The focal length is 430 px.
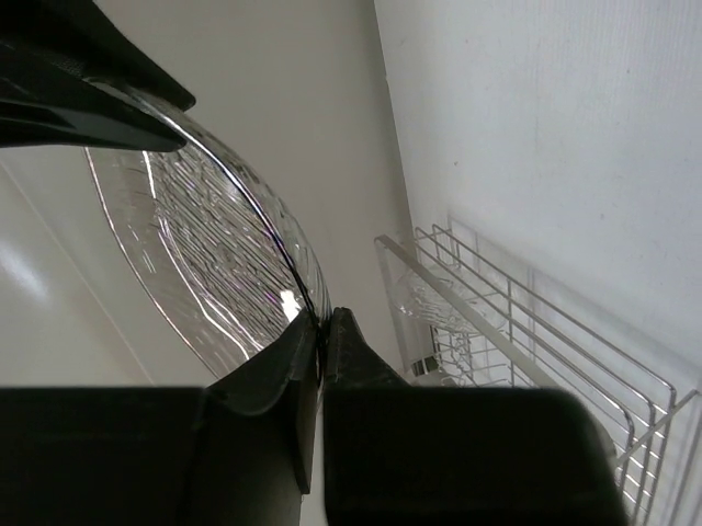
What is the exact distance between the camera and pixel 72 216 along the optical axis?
0.60 m

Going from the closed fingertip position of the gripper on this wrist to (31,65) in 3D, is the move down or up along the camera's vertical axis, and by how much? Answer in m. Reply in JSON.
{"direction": "up", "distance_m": 0.072}

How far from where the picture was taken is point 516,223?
18.69 inches

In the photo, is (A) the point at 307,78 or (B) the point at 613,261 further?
(A) the point at 307,78

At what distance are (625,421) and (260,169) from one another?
560 mm

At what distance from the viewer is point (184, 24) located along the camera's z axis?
0.54m

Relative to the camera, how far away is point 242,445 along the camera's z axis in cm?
4.8

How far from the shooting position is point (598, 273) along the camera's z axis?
386 millimetres

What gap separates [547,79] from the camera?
0.36 meters

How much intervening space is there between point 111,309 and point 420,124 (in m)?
0.55

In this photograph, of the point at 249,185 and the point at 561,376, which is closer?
the point at 249,185

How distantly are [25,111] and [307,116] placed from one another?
548 millimetres

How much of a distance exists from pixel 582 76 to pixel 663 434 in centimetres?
31.8

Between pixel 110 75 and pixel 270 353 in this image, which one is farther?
pixel 110 75

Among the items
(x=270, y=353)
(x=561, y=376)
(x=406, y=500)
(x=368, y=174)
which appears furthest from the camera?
(x=368, y=174)

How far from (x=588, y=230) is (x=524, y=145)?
10.2 centimetres

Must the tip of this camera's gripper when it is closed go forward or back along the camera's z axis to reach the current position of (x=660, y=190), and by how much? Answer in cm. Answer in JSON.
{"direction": "forward", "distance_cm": 14.9}

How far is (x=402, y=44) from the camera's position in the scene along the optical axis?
0.56 meters

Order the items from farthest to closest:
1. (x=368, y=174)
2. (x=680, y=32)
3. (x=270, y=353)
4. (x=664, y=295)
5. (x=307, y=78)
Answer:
(x=368, y=174) > (x=307, y=78) > (x=664, y=295) > (x=680, y=32) > (x=270, y=353)

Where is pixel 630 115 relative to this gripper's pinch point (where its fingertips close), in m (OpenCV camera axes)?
(0.207, -0.123, 0.149)

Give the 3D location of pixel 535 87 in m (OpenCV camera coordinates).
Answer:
(0.168, -0.156, 0.371)

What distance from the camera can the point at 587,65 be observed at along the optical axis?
1.036 ft

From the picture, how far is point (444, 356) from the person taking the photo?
88.2cm

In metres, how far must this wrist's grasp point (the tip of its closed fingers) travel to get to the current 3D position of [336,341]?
0.04

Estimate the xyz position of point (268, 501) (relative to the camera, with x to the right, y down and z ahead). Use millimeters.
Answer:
(-11, 35, 63)

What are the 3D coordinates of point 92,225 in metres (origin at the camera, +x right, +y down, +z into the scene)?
(-0.358, -0.060, 0.612)

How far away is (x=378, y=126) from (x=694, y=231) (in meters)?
0.49
